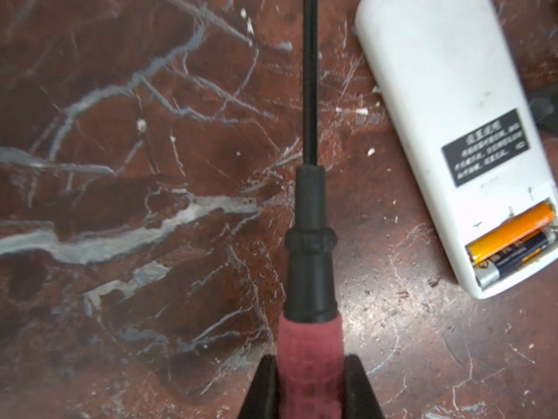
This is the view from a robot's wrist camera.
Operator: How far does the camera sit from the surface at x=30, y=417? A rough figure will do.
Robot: 0.14 m
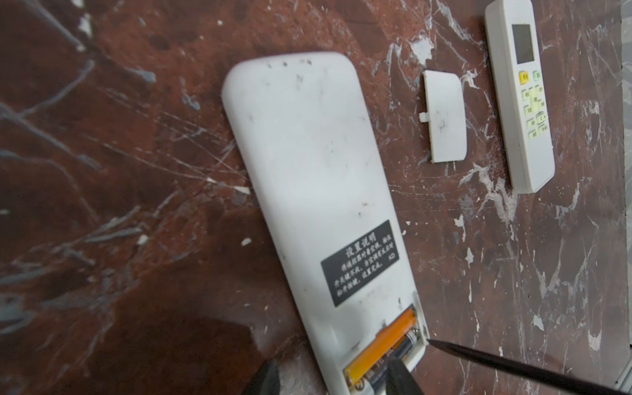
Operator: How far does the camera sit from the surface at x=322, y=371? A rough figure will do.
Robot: 0.10 m
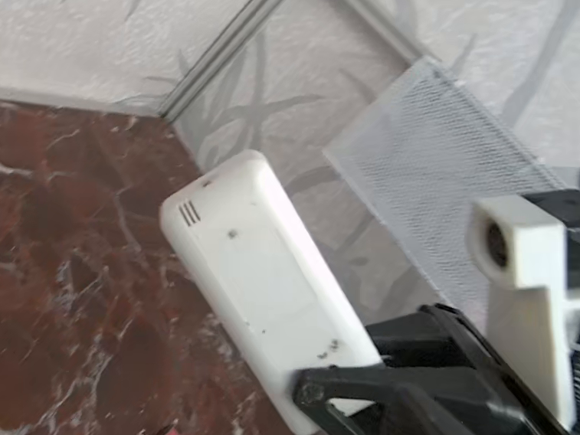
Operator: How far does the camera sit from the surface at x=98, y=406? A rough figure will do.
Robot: 0.45 m
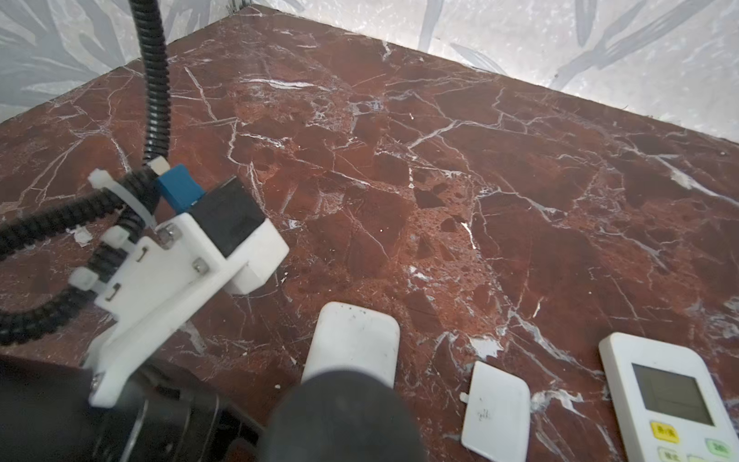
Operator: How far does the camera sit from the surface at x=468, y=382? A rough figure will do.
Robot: 0.21 m
